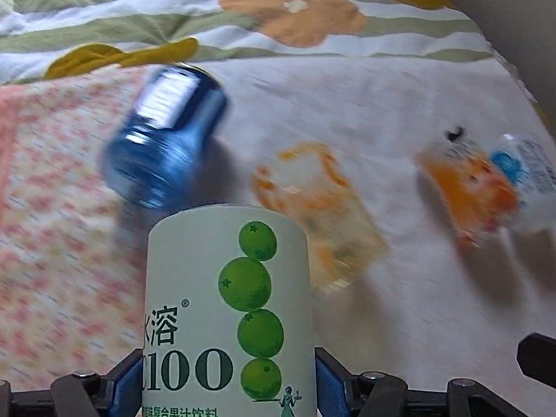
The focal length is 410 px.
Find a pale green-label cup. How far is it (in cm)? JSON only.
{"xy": [230, 340], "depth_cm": 10.9}
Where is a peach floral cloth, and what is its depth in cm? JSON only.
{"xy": [21, 280], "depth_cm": 25.0}
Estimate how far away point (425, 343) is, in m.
0.259
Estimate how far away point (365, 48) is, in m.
0.644
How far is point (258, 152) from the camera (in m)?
0.305
